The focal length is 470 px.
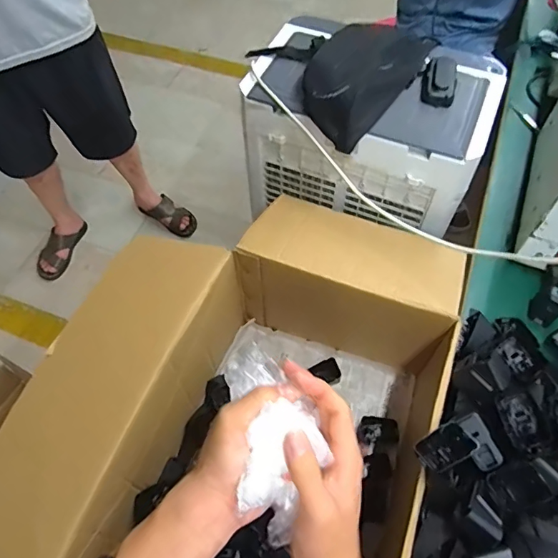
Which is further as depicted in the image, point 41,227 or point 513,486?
point 41,227

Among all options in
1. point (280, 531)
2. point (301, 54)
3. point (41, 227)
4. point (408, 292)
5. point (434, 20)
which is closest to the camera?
point (280, 531)

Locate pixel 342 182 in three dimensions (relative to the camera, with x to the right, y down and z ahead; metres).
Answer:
(0.129, -0.196, 0.958)

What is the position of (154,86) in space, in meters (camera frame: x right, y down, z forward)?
(-0.652, -1.008, 2.474)

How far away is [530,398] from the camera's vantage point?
0.624 metres

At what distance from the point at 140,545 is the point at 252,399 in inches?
5.21

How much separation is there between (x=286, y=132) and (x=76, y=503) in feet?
2.259

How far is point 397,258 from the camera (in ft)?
2.632

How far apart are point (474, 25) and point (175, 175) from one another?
1321 millimetres

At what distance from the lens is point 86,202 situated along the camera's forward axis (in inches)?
77.34

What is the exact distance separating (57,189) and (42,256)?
286 mm

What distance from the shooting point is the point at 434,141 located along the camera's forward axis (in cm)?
78.1

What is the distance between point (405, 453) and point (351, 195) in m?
0.512

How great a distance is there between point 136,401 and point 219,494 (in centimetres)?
30.4

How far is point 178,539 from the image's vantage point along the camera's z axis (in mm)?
350

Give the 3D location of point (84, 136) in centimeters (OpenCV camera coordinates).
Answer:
(-57.0, -41.9, 138.4)

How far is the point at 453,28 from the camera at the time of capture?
1438mm

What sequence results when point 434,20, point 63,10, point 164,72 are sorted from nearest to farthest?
point 63,10 → point 434,20 → point 164,72

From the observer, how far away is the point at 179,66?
8.507 ft

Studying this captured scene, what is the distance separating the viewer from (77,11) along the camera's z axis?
1.159 m

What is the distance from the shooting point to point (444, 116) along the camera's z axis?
0.810 meters

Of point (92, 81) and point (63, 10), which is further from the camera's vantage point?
point (92, 81)

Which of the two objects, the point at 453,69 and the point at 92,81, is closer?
the point at 453,69
